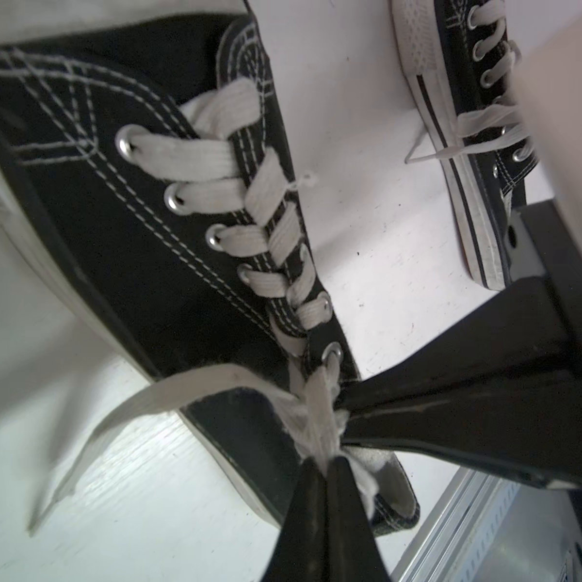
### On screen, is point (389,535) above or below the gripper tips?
Below

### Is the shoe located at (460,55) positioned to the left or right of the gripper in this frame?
Right

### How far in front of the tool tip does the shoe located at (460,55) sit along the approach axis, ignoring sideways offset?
Approx. 15 centimeters

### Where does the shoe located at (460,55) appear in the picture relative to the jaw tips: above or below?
Above

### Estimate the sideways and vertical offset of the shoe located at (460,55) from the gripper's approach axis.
7 centimeters right and 11 centimeters up

